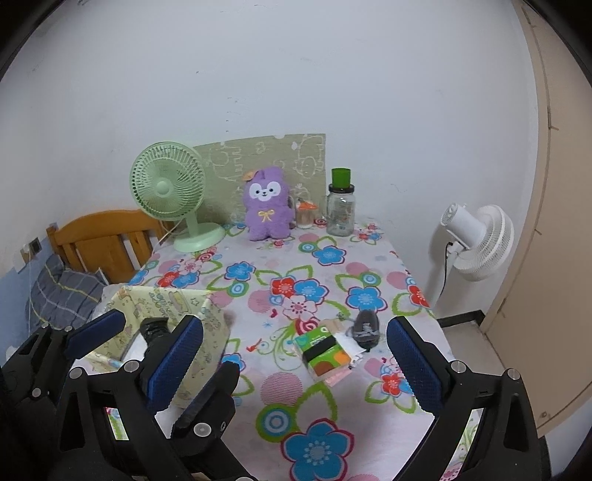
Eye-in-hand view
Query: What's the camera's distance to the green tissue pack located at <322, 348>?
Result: 11.6 in.
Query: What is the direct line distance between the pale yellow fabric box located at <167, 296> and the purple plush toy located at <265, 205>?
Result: 15.1 in.
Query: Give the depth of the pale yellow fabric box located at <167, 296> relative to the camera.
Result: 12.7 in.
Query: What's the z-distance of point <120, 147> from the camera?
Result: 23.7 in.
